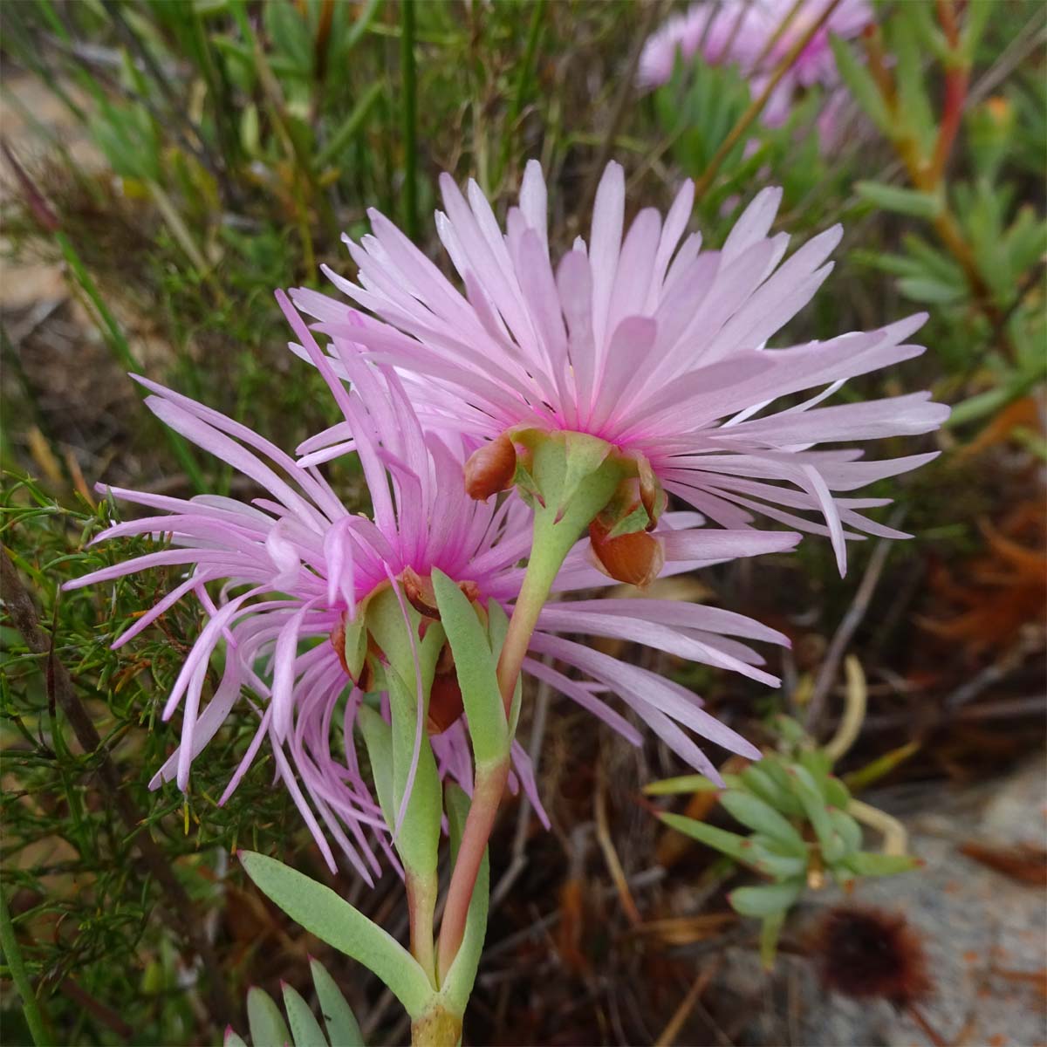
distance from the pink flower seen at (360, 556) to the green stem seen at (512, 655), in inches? 0.6
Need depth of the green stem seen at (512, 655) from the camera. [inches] 3.9
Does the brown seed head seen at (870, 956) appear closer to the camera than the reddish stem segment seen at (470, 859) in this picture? No
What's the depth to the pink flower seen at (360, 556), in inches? 4.1
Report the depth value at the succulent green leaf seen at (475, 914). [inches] 4.0
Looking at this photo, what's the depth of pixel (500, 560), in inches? 4.3
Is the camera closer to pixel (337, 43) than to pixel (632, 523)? No
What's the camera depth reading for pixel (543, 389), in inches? 4.0
